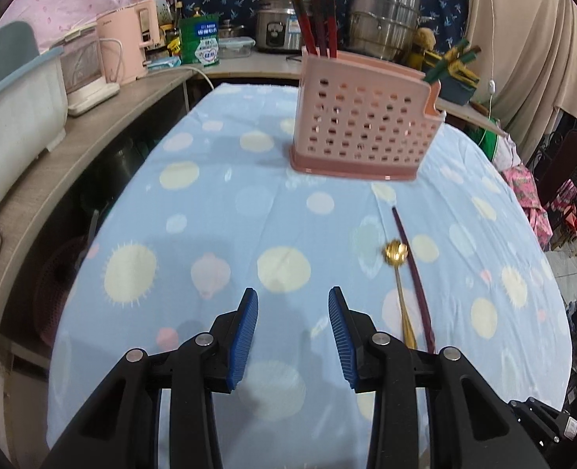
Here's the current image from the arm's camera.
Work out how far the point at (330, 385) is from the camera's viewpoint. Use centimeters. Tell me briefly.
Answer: About 15.0 cm.
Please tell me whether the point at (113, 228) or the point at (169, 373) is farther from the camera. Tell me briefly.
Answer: Looks like the point at (113, 228).
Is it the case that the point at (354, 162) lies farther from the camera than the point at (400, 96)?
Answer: Yep
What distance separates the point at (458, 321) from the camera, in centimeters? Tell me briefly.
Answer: Maybe 18.3 cm.
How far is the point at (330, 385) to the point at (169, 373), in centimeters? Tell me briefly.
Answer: Close to 12.8 cm.
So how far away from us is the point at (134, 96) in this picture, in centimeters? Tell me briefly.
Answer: 37.2 cm or so.
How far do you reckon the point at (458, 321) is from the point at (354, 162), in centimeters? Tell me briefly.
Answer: Just about 21.8 cm.
